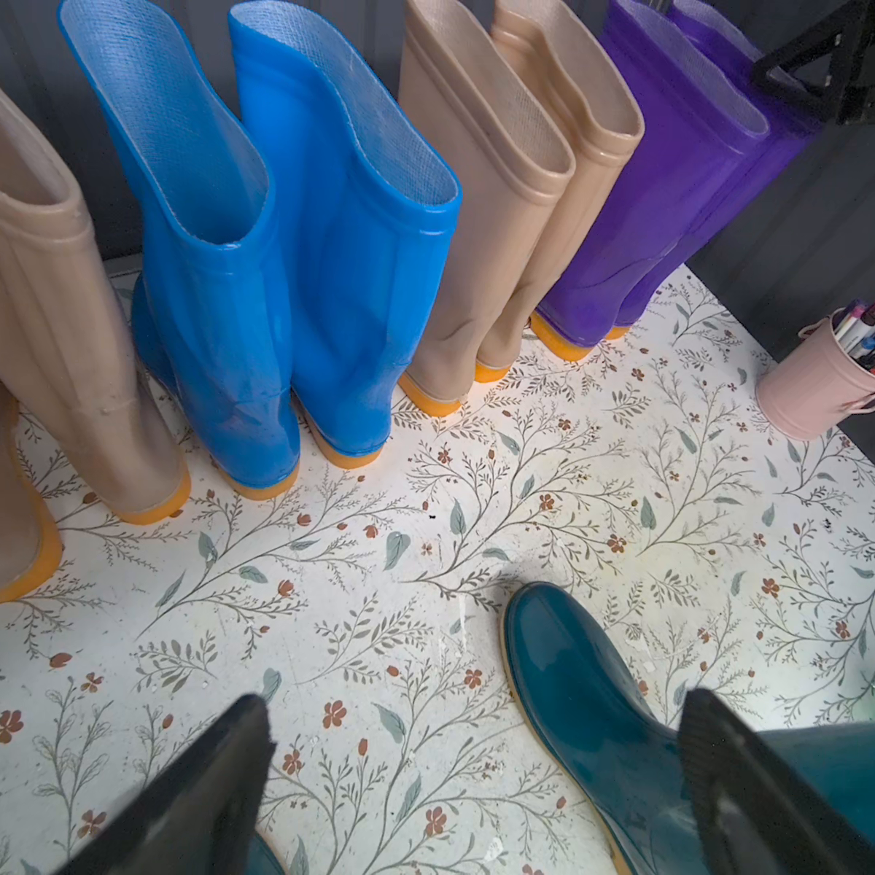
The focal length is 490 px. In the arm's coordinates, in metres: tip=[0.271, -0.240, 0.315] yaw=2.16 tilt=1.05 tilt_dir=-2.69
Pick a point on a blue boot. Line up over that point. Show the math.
Blue boot: at (211, 332)
Spot straight below the gripper: (373, 756)
Error right in the image ~ -0.104 m
Error up in the image ~ 0.152 m
Image right, in the arm's axes = (cos(yaw), sin(yaw)) = (cos(2.16), sin(2.16)) = (-0.556, 0.831)
Image up, in the arm's axes = (-sin(yaw), cos(yaw)) = (-0.831, -0.556)
Move = error right * image right + error up * image up = -0.104 * (-0.556, 0.831) + 0.152 * (-0.831, -0.556) = (-0.068, -0.171) m
Target = tip + move = (0.271, -0.240) + (-0.068, -0.171) = (0.203, -0.411) m
Length of the move = sqrt((-0.068)**2 + (-0.171)**2) = 0.184 m
Already lined up (within 0.02 m)? 0.184 >= 0.02, so no
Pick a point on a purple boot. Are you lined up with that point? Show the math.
Purple boot: at (707, 125)
Spot straight below the gripper: (373, 756)
Error right in the image ~ 0.177 m
Error up in the image ~ 0.346 m
Image right, in the arm's axes = (cos(yaw), sin(yaw)) = (cos(2.16), sin(2.16)) = (-0.556, 0.831)
Image up, in the arm's axes = (-sin(yaw), cos(yaw)) = (-0.831, -0.556)
Move = error right * image right + error up * image up = 0.177 * (-0.556, 0.831) + 0.346 * (-0.831, -0.556) = (-0.386, -0.045) m
Target = tip + move = (0.271, -0.240) + (-0.386, -0.045) = (-0.115, -0.285) m
Length of the move = sqrt((-0.386)**2 + (-0.045)**2) = 0.389 m
Lined up (within 0.02 m)? 0.389 >= 0.02, so no
